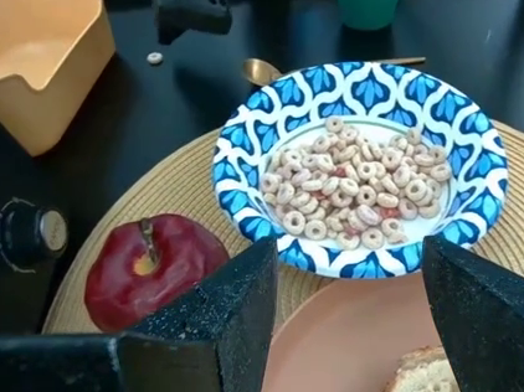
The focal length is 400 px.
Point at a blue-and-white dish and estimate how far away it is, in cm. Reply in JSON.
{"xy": [389, 98], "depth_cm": 31.2}
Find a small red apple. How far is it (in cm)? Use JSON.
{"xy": [163, 251], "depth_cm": 17.2}
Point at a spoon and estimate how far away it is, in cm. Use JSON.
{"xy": [258, 71], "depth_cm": 37.2}
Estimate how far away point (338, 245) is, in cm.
25.1
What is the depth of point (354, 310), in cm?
22.5
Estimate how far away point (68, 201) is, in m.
0.297
